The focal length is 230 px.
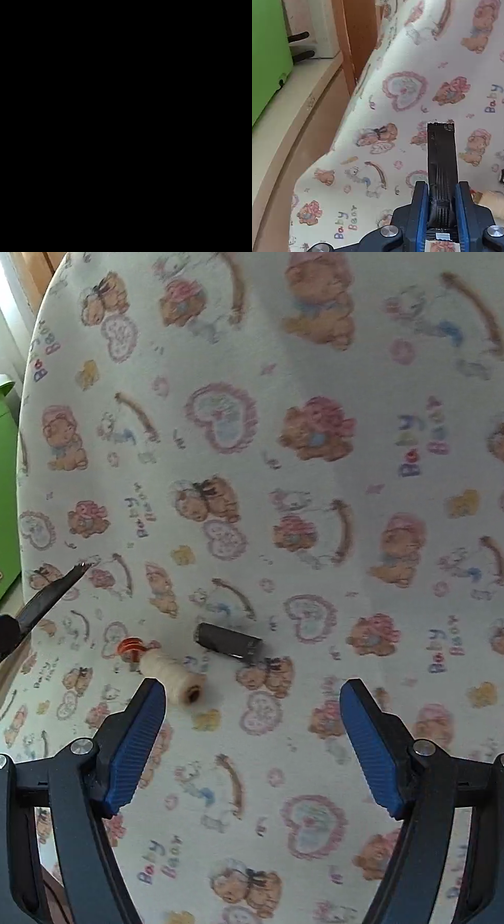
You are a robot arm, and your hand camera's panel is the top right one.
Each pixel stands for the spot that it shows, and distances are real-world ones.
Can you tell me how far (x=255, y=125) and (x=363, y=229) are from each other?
0.705 feet

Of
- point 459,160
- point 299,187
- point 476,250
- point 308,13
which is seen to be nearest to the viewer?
point 476,250

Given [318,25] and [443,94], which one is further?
[318,25]

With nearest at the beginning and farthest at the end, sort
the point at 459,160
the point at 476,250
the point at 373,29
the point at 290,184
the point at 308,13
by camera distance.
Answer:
the point at 476,250 → the point at 459,160 → the point at 290,184 → the point at 308,13 → the point at 373,29

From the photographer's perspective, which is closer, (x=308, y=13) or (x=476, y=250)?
(x=476, y=250)

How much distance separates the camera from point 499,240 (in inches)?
2.44

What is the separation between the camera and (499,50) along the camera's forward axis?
0.148m

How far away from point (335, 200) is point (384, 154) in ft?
0.248

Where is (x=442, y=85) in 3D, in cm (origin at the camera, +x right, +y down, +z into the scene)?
(5.0, -3.1, 16.8)

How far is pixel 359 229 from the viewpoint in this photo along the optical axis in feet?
0.691

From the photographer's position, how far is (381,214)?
217 mm

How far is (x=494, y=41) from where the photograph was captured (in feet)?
0.472

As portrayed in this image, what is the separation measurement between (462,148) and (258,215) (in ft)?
0.821

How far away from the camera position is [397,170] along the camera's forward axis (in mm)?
241

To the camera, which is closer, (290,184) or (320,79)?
(290,184)

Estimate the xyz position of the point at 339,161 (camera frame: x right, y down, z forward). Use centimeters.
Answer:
(-3.8, 3.3, 21.4)

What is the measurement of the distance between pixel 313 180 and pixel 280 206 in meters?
0.081

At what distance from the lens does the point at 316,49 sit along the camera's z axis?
0.380m

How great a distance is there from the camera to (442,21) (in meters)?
0.127

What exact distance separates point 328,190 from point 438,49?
187 mm

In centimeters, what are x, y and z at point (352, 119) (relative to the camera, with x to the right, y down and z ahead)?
(-2.0, -0.5, 17.9)

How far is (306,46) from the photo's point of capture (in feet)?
1.238

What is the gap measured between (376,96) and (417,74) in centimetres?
3.4
